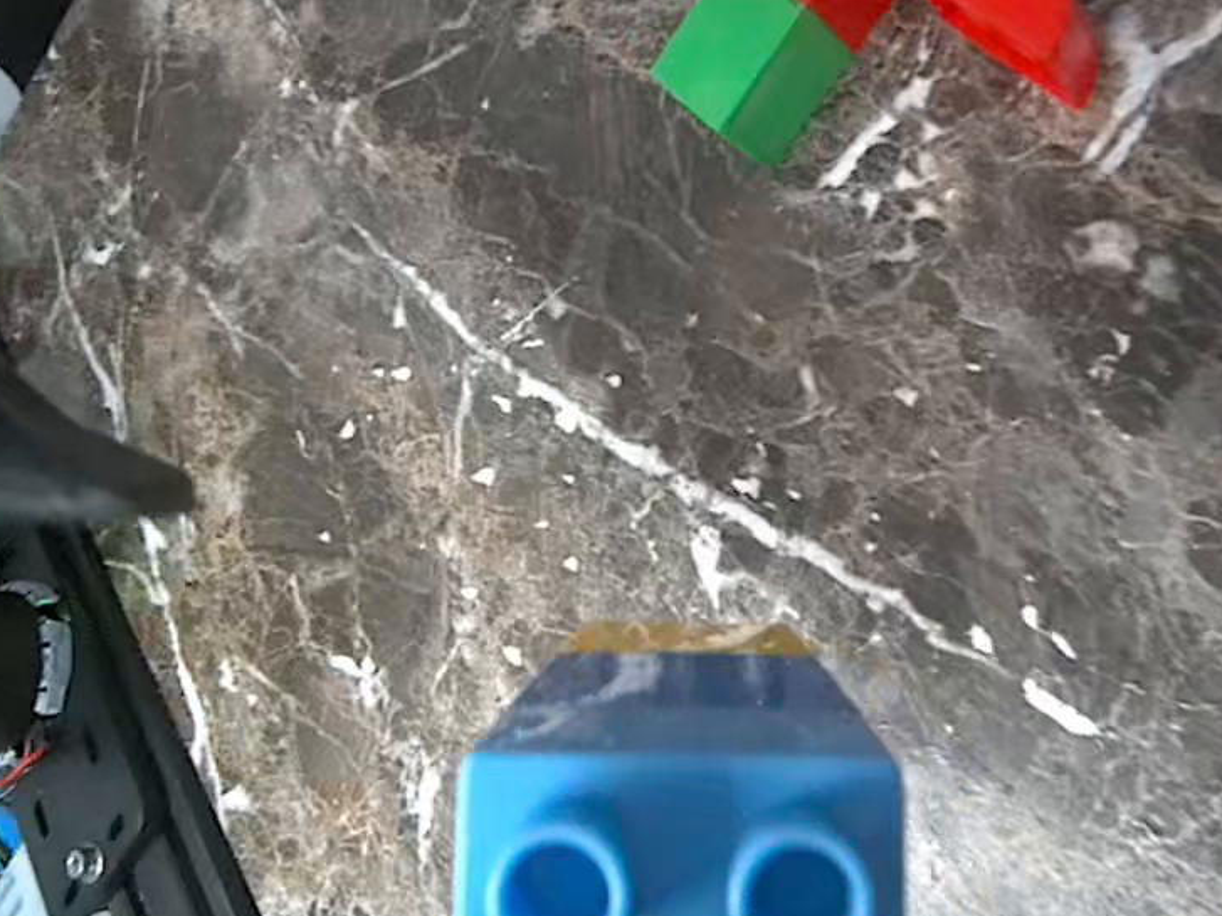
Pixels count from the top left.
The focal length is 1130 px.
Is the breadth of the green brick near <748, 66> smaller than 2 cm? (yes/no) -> No
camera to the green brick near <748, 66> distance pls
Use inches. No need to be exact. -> Close to 12 in.
